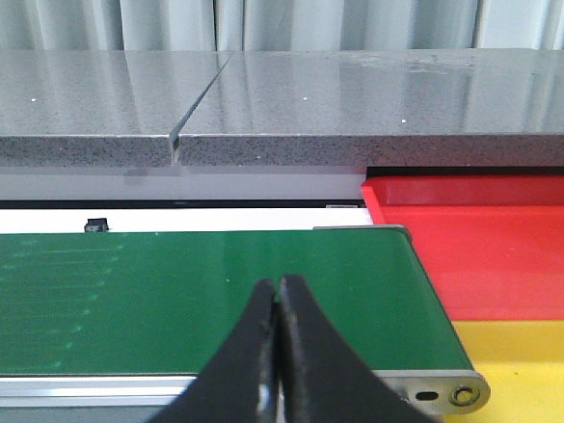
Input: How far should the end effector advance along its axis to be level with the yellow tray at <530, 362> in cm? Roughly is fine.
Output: Projected onto the approach axis, the distance from the fingertips to the yellow tray at <530, 362> comes to 16cm.
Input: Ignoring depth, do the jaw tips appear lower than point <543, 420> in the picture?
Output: No.
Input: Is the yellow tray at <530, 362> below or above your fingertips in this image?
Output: In the image, the yellow tray at <530, 362> is below the fingertips.
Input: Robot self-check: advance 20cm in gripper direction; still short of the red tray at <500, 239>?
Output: yes
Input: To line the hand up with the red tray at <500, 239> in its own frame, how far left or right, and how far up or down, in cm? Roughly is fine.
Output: The in-plane displacement from the gripper axis to the red tray at <500, 239> amounts to 23cm right and 15cm down.
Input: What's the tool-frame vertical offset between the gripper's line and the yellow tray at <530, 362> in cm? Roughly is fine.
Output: Aligning the fingers with the yellow tray at <530, 362>, as seen in the wrist camera, takes a vertical move of 16cm down.
